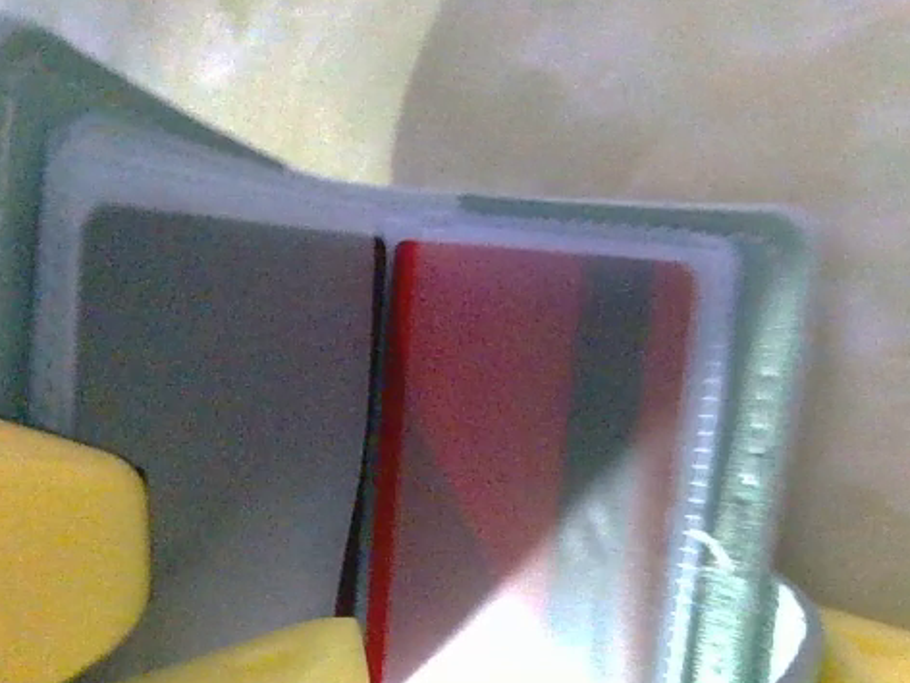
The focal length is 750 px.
Operator: State the gripper-frame displacement from the fingertips to the holder at (764, 375). Answer in a sentence.
Robot: The arm brings its fingertips to the holder at (764, 375) by translating the gripper 2.5 cm right, 3.0 cm up and 1.6 cm forward.
Operator: Please find the distance between the red card at (515, 392) and the gripper's fingertips. Answer in a sentence.
Robot: The distance from the fingertips to the red card at (515, 392) is 3.7 cm.
